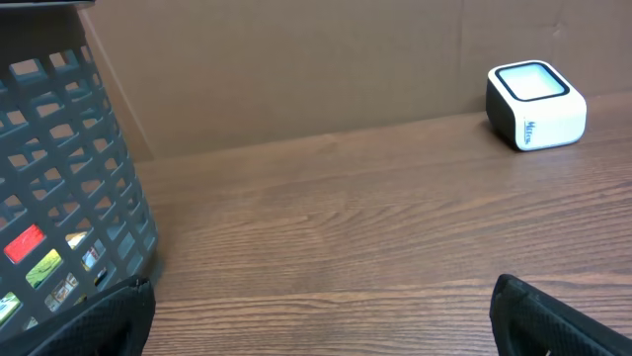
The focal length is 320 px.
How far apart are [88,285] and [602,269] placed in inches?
16.63

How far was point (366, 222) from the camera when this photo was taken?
380mm

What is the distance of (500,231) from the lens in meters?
0.325

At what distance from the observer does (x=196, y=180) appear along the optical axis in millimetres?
568

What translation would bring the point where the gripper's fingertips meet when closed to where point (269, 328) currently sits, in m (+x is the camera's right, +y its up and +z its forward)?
(-0.041, -0.098, 0.186)

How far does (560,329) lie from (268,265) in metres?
0.306

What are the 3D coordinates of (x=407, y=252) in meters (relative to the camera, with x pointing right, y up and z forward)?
(0.092, -0.075, 0.326)

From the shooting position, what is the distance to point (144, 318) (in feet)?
0.289

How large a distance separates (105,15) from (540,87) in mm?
750

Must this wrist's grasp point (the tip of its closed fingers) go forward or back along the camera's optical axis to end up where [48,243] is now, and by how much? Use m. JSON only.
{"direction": "forward", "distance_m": 0.125}

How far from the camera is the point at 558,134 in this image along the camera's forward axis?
1.398 ft

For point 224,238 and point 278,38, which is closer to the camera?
point 224,238

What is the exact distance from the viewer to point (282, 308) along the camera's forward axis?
0.978 feet

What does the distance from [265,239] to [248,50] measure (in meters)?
0.377

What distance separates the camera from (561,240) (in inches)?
11.83

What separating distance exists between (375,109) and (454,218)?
0.314 m

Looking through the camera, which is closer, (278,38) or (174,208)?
(174,208)

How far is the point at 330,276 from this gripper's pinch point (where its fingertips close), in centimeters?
23.4

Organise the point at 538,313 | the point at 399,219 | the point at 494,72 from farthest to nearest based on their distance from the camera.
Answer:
the point at 494,72
the point at 399,219
the point at 538,313

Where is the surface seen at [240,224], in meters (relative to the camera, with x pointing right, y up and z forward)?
(-0.102, -0.061, 0.426)

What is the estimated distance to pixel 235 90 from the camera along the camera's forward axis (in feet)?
2.086

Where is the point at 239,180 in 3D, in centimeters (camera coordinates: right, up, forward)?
(-12.9, -0.2, 53.4)

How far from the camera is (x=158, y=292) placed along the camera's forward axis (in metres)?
0.346

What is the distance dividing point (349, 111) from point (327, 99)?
0.157 feet

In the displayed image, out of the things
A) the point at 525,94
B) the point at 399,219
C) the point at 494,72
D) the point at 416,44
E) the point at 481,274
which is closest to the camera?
the point at 481,274

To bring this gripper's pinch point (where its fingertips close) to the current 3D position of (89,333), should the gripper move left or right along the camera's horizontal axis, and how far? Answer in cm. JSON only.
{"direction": "left", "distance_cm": 4.7}
